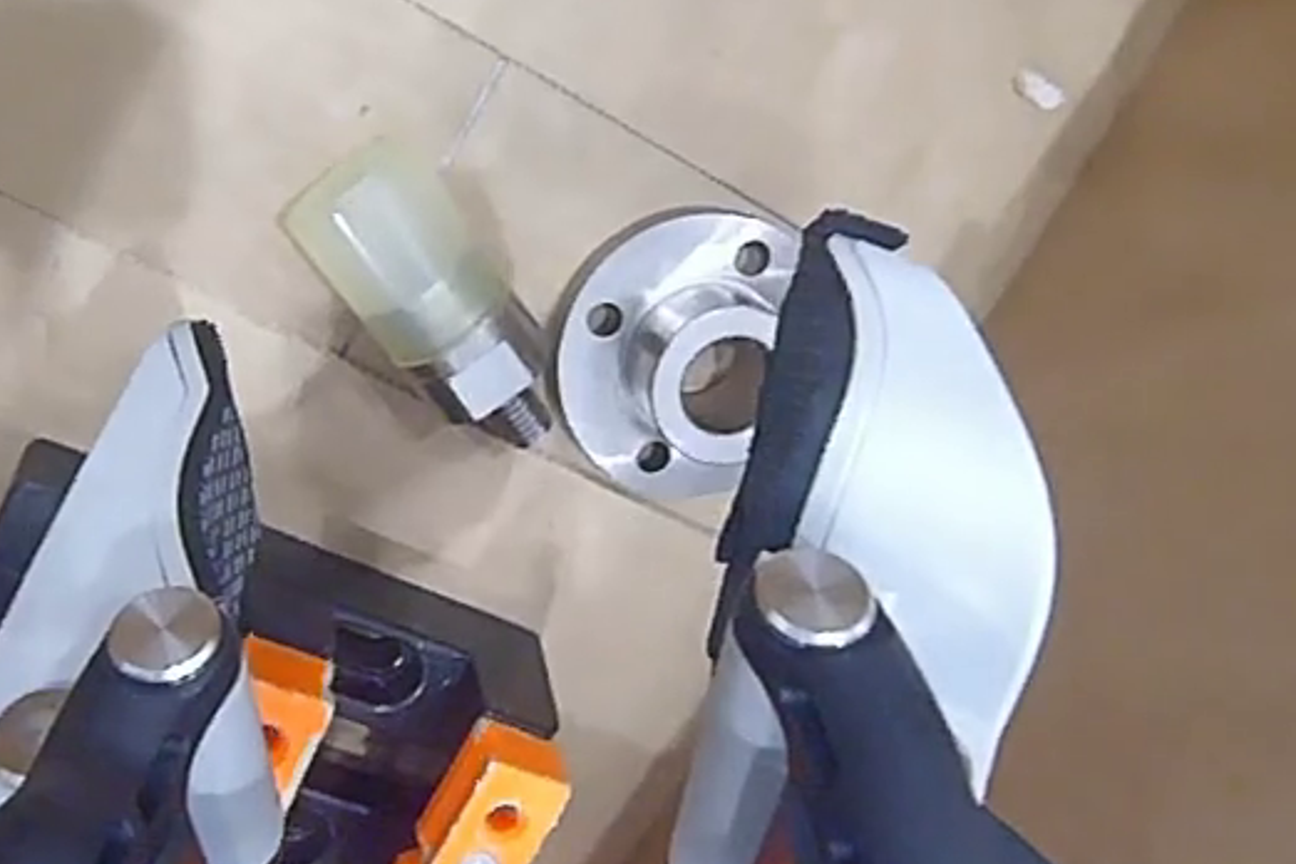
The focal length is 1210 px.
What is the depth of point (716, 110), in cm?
22.0
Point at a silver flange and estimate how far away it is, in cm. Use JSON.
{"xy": [671, 311], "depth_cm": 22.5}
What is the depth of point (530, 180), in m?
0.219
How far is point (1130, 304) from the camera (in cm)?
20.8
